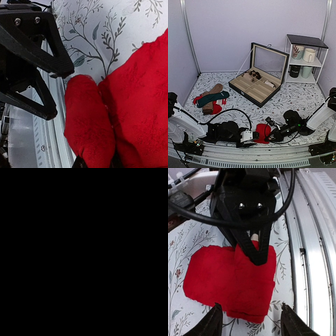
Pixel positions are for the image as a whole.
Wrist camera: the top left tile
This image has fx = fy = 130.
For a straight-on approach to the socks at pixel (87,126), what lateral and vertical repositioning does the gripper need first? 0.7 cm left and 2.7 cm up
